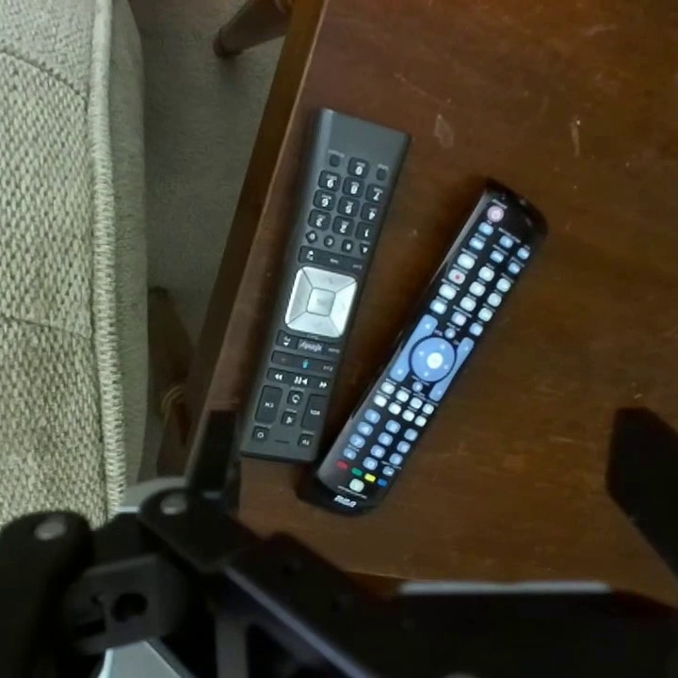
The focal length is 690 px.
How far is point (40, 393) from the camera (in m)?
0.241
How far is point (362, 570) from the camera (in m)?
0.440
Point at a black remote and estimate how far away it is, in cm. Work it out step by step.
Pixel: (350, 481)
Endpoints: (331, 508), (524, 201)
Span in the image = sqrt((524 - 331)^2 + (508 - 201)^2) = 363 px
Actual span: about 20.2 cm
Depth = focal length * actual span / span in the image = 690 * 20.2 / 363 = 38.4 cm
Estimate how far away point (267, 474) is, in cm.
40.5
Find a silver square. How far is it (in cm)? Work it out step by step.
Pixel: (325, 288)
Endpoints: (312, 333), (329, 271)
Span in the image = sqrt((329 - 312)^2 + (333 - 271)^2) = 64 px
Actual span: about 3.3 cm
Depth = focal length * actual span / span in the image = 690 * 3.3 / 64 = 35.6 cm
